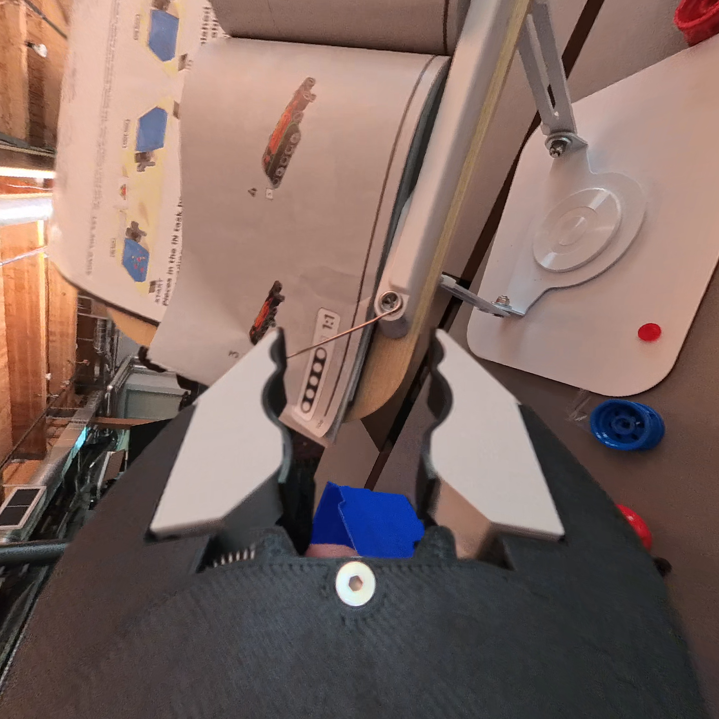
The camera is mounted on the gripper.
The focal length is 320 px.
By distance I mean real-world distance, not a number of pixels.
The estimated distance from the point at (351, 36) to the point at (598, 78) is 25.0 cm.
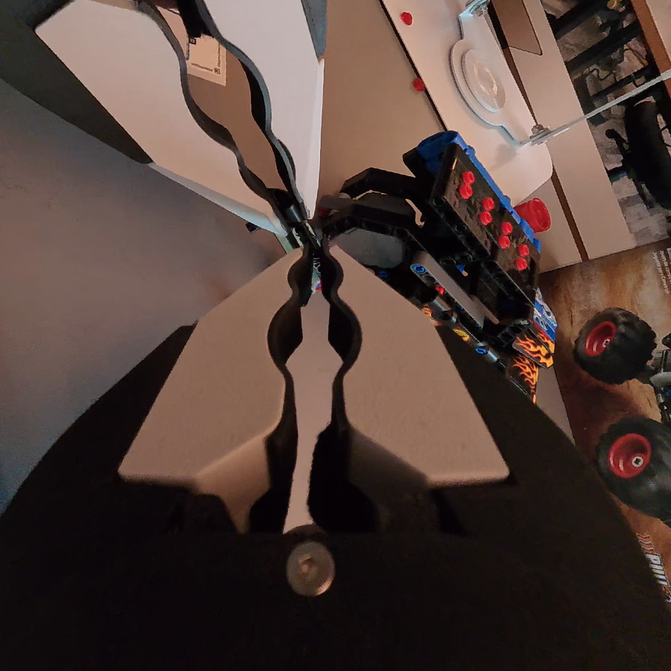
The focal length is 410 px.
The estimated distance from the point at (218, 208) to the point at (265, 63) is 9.3 cm.
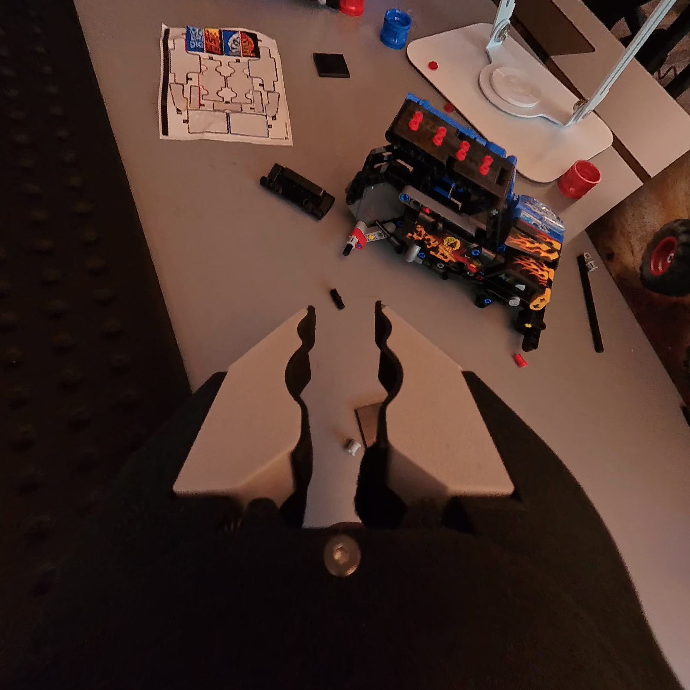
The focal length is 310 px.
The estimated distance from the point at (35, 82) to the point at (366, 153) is 25.0 cm.
